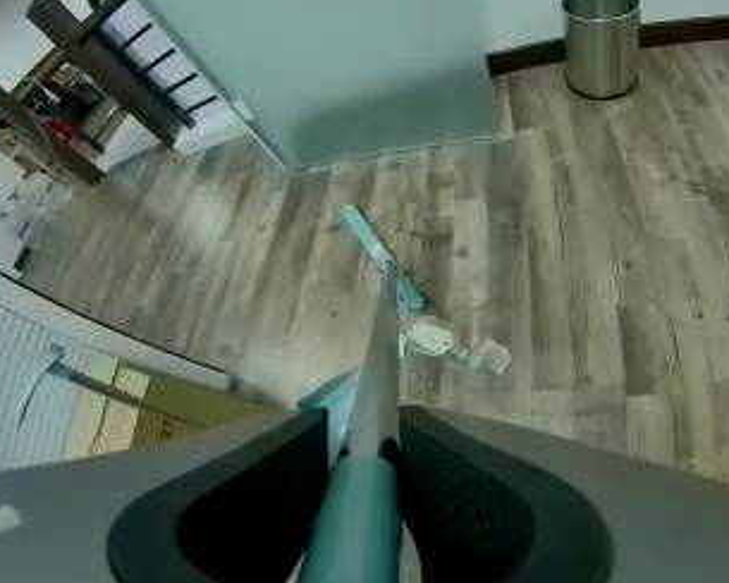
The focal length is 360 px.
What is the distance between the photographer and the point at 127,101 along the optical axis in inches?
68.19

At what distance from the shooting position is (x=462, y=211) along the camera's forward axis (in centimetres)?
100.7

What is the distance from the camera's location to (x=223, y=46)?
917 millimetres

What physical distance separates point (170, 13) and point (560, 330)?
54.99 inches

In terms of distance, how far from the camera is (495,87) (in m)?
1.142

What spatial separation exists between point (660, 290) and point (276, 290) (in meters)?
1.099

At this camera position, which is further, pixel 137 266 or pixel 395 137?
pixel 137 266

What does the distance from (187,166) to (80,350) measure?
158.3 cm

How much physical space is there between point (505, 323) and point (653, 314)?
339mm

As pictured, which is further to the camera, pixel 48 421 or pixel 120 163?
pixel 120 163

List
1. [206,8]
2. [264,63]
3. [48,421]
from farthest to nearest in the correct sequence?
[264,63]
[206,8]
[48,421]

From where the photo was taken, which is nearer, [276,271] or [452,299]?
[452,299]

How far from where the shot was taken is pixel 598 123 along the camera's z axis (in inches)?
35.53

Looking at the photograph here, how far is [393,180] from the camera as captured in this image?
1173mm

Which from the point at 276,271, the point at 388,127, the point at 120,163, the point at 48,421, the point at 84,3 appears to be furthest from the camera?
the point at 120,163

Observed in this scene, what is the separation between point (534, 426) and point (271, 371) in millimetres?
731

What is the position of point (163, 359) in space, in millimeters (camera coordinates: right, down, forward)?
(-549, 200, 927)

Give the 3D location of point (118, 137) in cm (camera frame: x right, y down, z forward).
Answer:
(-248.7, -146.5, 296.7)

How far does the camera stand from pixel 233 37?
88.0 cm

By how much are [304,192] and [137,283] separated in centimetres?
103.9

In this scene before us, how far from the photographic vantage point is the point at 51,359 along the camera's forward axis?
1.265ft

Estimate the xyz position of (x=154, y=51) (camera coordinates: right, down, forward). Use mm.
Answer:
(-1146, -1249, 1496)

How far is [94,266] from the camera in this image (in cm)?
203.5
